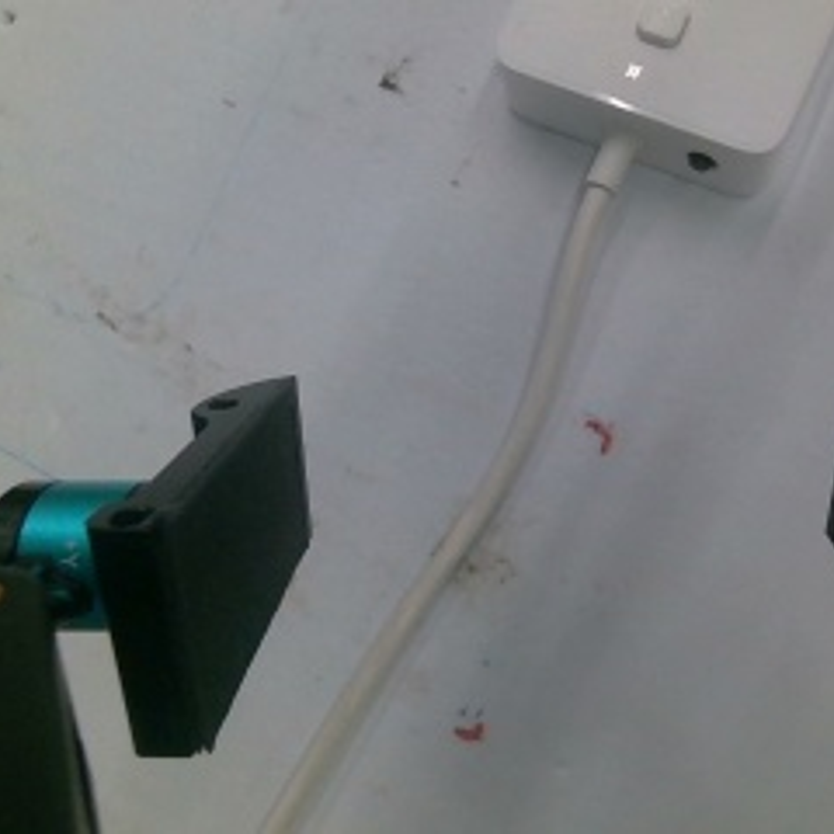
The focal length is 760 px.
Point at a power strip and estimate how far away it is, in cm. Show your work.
Location: (686, 74)
Edges: (512, 97), (804, 97)
Size in the image = 804 - 512 = 292 px
True size: about 8.3 cm
Depth = focal length * true size / size in the image = 760 * 8.3 / 292 = 21.6 cm
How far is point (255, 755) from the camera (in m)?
0.235
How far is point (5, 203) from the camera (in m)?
0.272
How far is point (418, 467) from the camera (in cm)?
23.6
